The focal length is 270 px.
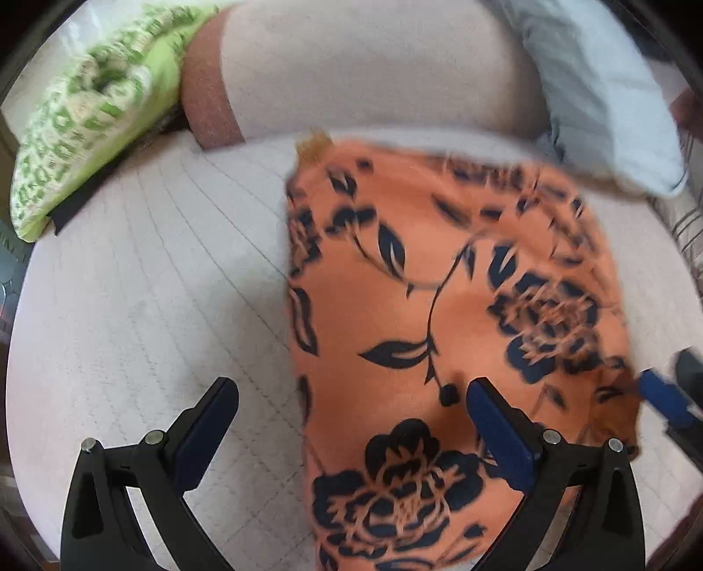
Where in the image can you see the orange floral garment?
[440, 286]

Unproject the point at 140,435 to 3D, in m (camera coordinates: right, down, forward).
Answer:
(-0.163, 0.104, 0.143)

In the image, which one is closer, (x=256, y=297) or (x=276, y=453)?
(x=276, y=453)

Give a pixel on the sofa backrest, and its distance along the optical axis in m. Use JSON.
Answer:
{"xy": [374, 75], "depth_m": 0.234}

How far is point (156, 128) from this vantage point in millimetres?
274

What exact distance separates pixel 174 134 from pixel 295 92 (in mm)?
226

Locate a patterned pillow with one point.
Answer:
(88, 123)

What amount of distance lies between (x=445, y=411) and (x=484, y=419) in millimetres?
18

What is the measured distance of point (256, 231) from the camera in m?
0.212

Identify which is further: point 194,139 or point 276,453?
point 194,139

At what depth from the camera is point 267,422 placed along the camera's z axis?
14.7 centimetres

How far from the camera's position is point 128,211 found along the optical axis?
0.802 feet

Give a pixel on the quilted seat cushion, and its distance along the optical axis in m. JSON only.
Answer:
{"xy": [154, 286], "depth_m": 0.198}

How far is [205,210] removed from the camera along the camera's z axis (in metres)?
0.233

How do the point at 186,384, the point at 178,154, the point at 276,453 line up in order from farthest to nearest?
the point at 178,154 → the point at 186,384 → the point at 276,453

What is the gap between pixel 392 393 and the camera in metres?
0.109

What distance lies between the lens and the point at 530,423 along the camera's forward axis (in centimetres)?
7.4

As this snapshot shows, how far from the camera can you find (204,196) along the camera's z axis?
0.244m

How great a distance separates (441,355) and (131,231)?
1.106ft

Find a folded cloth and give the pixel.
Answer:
[606,101]

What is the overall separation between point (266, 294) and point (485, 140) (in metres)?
0.317

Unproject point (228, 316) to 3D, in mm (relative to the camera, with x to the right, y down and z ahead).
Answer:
(-87, 11, 180)
